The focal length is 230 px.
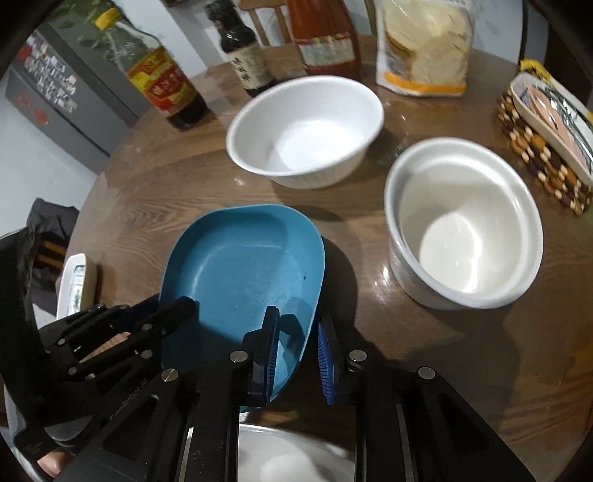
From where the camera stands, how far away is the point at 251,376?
0.240 ft

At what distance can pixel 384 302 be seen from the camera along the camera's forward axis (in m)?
0.13

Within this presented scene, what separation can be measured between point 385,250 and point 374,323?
48 millimetres

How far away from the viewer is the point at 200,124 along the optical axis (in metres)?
0.27

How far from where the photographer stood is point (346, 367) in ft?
0.25

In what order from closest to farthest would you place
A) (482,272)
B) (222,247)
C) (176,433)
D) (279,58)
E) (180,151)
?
(176,433), (482,272), (222,247), (180,151), (279,58)

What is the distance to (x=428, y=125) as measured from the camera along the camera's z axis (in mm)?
165

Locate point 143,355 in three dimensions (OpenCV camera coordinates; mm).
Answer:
(-82, 55, 96)

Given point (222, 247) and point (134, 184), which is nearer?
point (222, 247)

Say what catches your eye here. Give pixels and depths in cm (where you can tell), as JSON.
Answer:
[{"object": "wide white bowl", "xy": [307, 129], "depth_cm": 18.9}, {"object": "blue-patterned white rectangular plate", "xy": [72, 281]}, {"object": "deeper white bowl", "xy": [463, 222], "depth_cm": 11.7}, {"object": "beaded mat", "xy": [539, 155]}, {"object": "blue plate", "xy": [241, 267], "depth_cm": 16.0}]

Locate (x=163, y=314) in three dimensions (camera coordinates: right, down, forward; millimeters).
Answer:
(-90, 42, 135)

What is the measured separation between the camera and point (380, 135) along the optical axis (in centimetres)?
17.5

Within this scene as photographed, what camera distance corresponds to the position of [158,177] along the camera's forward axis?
257 millimetres

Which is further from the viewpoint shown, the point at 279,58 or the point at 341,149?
the point at 279,58

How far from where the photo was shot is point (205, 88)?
0.33 meters

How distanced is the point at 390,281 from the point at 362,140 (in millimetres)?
105

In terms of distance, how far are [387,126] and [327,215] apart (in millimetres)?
111
